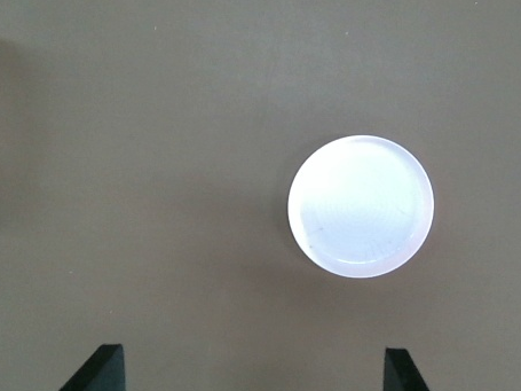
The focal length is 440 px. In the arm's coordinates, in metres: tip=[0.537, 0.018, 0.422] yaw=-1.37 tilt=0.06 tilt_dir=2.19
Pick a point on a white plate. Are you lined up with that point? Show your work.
White plate: pixel (360, 201)
Where the gripper would land: (292, 199)
Error right in the image ≈ 0.087 m
Error up in the image ≈ -0.004 m
Image right, in the arm's axes = (cos(yaw), sin(yaw)) = (cos(-1.37), sin(-1.37)) = (0.199, -0.980)
Image up, in the arm's axes = (-sin(yaw), cos(yaw)) = (0.980, 0.199)
Move = error right × image right + error up × image up = 0.087 × (0.199, -0.980) + (-0.004) × (0.980, 0.199) = (0.013, -0.086) m
Goal = tip + move = (0.537, 0.018) + (0.013, -0.086) = (0.550, -0.068) m
Distance to move = √(0.013² + (-0.086)²) = 0.087 m
Lined up (within 0.02 m)? 0.087 ≥ 0.02, so no
